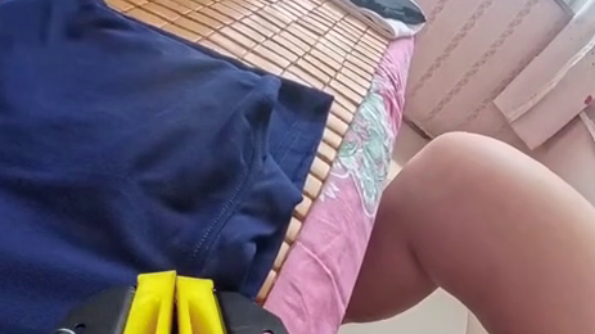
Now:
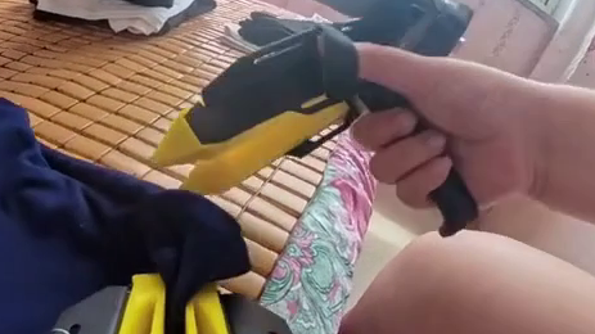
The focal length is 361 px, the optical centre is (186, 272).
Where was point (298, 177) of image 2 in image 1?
[354, 81]
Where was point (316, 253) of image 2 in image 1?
[370, 135]
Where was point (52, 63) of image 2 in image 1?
out of view
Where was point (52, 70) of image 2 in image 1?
out of view
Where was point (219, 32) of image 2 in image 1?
out of view
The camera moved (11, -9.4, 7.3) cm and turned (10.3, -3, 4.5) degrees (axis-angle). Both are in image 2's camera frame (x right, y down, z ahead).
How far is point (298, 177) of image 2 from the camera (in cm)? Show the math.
Same point in image 1: (354, 81)
Lens distortion: too large to triangulate
Depth by eye ≈ 37.6 cm
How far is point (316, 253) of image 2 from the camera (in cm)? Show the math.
Same point in image 1: (370, 135)
Lens distortion: too large to triangulate
Depth by eye ≈ 32.3 cm
